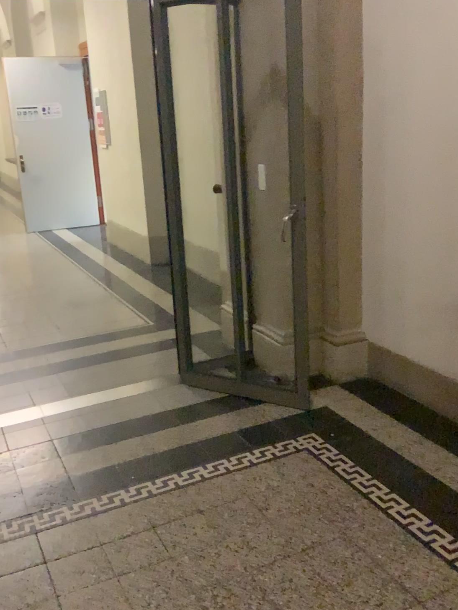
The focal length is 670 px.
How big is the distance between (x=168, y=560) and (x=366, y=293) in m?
1.92

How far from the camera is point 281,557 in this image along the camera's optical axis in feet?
7.76

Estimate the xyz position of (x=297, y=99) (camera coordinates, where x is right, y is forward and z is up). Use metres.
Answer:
(0.32, 3.04, 0.95)

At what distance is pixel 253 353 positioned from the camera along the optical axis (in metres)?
4.11

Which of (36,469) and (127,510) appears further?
(36,469)

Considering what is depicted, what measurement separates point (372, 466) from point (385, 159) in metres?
1.55

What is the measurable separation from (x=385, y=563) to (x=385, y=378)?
1529 millimetres

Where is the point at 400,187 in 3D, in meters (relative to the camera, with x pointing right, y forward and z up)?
(0.87, 3.34, 0.60)

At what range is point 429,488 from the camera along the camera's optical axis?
107 inches

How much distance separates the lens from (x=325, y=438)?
318cm

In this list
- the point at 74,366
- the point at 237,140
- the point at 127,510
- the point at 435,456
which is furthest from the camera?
the point at 74,366

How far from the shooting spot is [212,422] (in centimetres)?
340

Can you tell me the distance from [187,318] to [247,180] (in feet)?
4.50

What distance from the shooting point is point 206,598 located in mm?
2193

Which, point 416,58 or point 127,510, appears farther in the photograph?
point 416,58

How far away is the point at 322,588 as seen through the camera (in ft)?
7.23

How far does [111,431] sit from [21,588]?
43.9 inches

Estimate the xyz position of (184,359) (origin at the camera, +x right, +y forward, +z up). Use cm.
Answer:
(-26, 398, -32)

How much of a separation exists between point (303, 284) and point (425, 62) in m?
1.19

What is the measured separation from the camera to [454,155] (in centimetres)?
296

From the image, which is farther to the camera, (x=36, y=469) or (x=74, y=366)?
(x=74, y=366)

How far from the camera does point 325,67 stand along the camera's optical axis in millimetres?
3481

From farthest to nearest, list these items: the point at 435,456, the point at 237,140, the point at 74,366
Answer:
1. the point at 74,366
2. the point at 237,140
3. the point at 435,456
